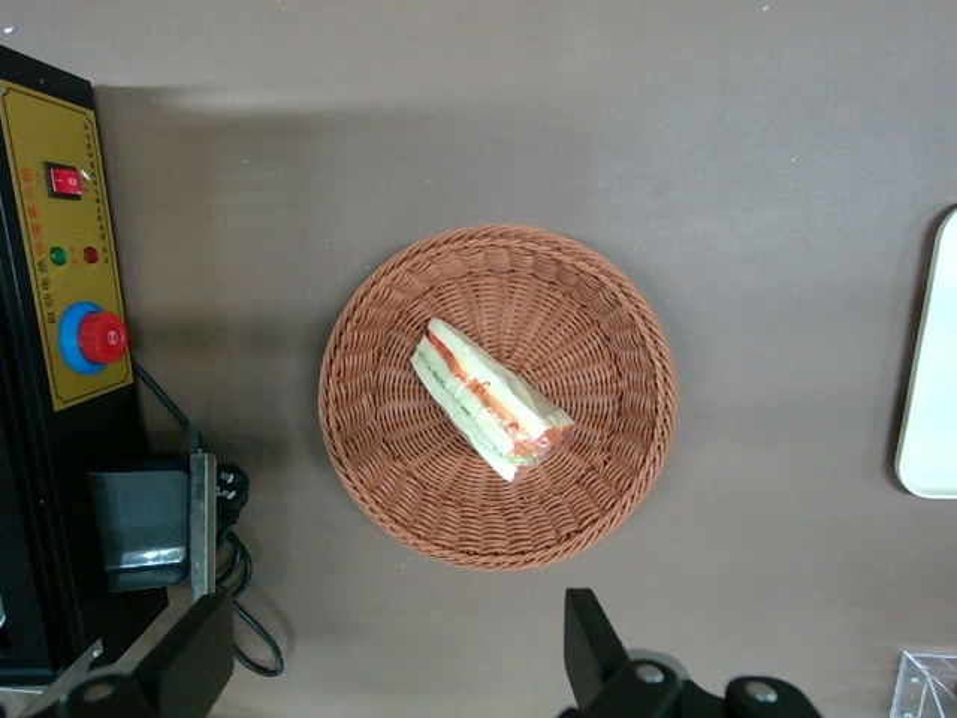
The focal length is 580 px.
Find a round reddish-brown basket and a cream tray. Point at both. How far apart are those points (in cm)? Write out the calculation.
Round reddish-brown basket: at (394, 492), depth ≈ 51.2 cm
Cream tray: at (927, 406), depth ≈ 51.5 cm
Difference in the image plane ≈ 48.2 cm
Depth difference = 51.5 - 51.2 = 0.3 cm
Total distance = √(difference in the image plane² + depth difference²) = √(48.2² + 0.3²) = 48.2 cm
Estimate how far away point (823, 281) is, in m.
0.50
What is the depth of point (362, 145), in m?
0.49
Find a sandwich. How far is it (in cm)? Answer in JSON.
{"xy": [488, 400], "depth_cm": 42.3}
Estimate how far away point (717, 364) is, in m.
0.52
